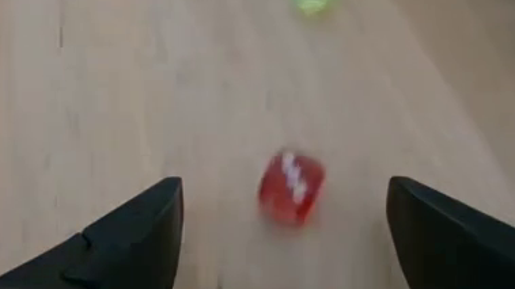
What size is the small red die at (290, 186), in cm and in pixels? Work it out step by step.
Real size ≈ 2.0 cm
Edge pixels: (274, 219), (305, 156)
Size in pixels = sqrt((305 - 274)^2 + (219 - 156)^2) = 70 px
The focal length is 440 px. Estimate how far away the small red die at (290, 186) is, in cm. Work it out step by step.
Depth = focal length * real size / size in pixels = 440 * 2.0 / 70 = 12.6 cm
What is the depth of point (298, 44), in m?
0.159
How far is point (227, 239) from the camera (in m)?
0.121
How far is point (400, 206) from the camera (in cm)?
9.8
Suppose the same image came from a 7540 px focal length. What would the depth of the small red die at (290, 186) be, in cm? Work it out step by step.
Depth = focal length * real size / size in pixels = 7540 * 2.0 / 70 = 215.4 cm
